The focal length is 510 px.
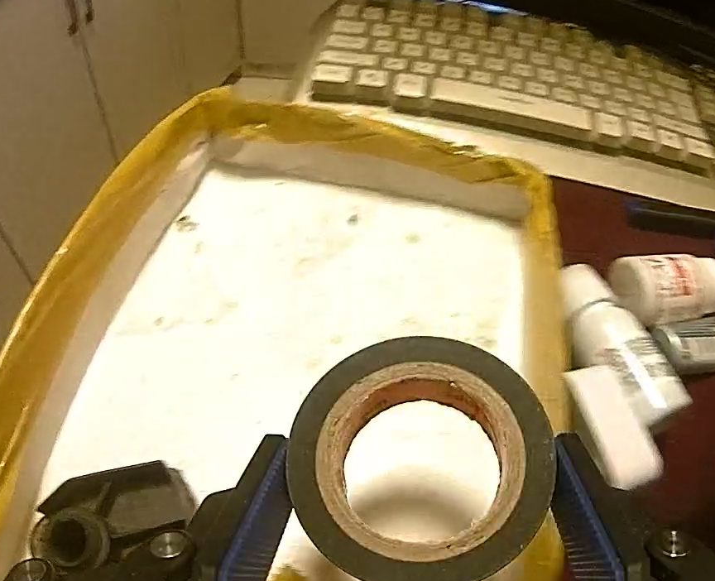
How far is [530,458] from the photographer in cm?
10.2

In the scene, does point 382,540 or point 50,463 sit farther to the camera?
point 50,463

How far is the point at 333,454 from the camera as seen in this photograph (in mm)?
109

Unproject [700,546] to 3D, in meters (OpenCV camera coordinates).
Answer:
(0.056, 0.043, 0.063)

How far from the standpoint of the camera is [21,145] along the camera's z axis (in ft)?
2.605

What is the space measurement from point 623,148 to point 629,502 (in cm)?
28.3

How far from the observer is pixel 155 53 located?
1.144 metres

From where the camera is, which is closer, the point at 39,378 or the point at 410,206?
the point at 39,378

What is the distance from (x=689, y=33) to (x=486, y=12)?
17.4cm

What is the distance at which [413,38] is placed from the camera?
321mm

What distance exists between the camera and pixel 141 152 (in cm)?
21.0

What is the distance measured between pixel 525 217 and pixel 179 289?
0.170 metres

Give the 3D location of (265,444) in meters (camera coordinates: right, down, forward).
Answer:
(-0.022, 0.035, 0.112)

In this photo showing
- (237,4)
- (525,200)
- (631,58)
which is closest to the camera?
(525,200)

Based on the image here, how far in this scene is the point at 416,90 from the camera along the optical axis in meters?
0.293

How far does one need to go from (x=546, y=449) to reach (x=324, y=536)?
0.170 ft

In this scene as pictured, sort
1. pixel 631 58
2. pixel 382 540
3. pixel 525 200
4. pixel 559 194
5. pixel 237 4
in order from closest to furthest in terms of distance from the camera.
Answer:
pixel 382 540 < pixel 525 200 < pixel 559 194 < pixel 631 58 < pixel 237 4

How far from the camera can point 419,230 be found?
0.252m

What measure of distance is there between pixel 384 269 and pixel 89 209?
0.133m

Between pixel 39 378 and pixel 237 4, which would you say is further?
pixel 237 4

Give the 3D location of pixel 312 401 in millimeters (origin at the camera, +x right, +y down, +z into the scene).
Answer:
(-11, 26, 117)

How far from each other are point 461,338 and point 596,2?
0.998ft

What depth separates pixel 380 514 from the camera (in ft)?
0.547
